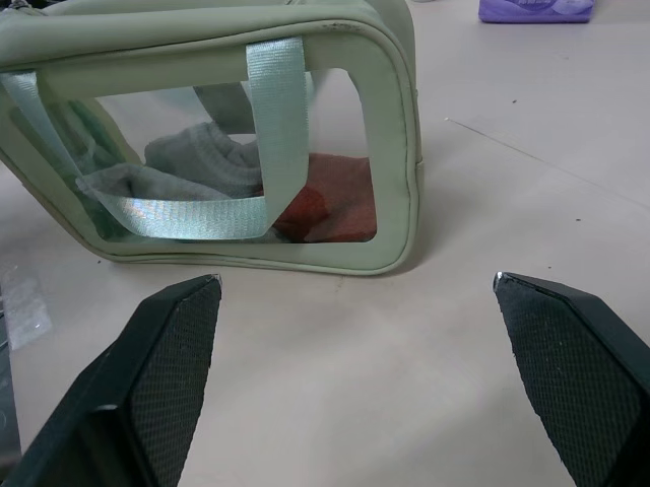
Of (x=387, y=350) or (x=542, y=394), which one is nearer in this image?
(x=542, y=394)

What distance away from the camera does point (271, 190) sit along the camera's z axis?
210 mm

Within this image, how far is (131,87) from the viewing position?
0.621ft

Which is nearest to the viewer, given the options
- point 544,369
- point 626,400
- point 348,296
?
point 626,400

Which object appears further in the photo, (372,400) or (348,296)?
(348,296)

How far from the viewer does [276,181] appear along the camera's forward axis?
20.6cm

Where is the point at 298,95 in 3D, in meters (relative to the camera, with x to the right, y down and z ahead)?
(-0.010, -0.064, 0.176)

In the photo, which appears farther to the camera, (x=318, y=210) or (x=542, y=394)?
(x=318, y=210)

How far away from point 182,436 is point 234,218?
17.4cm

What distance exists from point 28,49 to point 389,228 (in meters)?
0.19

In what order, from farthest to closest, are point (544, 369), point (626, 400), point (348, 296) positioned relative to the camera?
point (348, 296), point (544, 369), point (626, 400)

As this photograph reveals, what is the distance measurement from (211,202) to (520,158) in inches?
8.53

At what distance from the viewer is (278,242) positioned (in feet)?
0.84

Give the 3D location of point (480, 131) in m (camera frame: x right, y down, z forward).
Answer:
(0.127, -0.088, 0.317)

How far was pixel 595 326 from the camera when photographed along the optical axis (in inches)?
2.71

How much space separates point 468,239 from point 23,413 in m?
0.28

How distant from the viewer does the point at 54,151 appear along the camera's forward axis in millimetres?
231

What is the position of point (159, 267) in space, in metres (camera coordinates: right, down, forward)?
(-0.112, 0.018, 0.281)

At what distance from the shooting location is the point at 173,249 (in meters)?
0.28

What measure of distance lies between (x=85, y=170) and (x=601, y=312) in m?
0.27

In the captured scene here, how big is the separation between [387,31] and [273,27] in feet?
0.15

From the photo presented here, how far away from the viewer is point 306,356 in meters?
0.21

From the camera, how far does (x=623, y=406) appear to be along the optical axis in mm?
60
